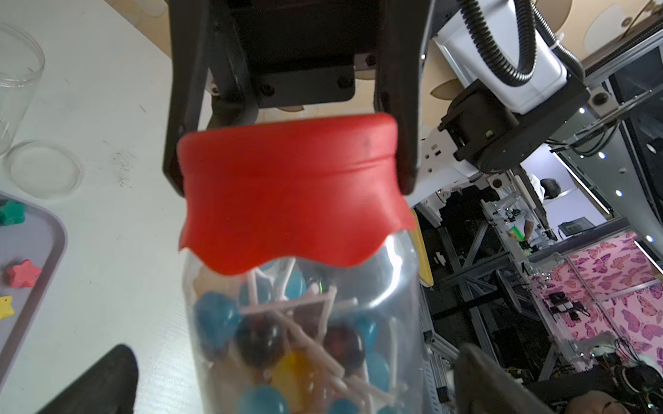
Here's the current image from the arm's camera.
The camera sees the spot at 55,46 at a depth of 0.392 m.
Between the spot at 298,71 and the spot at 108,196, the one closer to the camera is the spot at 298,71.
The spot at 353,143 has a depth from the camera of 0.077 m.
